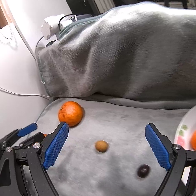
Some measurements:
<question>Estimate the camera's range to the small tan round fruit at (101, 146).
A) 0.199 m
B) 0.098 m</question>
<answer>A)</answer>
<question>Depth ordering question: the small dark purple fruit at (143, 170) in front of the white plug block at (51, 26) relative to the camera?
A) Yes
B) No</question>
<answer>A)</answer>
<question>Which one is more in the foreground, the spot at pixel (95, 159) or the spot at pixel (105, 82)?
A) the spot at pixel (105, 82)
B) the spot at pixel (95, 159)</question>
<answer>B)</answer>
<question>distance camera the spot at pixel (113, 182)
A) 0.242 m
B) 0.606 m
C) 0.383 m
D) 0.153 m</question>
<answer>D)</answer>
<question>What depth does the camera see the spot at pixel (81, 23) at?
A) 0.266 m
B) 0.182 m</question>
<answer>B)</answer>
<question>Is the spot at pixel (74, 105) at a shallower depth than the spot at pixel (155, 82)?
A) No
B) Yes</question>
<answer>A)</answer>
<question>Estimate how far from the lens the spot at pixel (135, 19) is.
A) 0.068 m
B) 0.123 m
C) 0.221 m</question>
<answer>B)</answer>
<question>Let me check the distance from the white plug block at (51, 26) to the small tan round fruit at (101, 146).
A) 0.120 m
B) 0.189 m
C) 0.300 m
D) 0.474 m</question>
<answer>C)</answer>
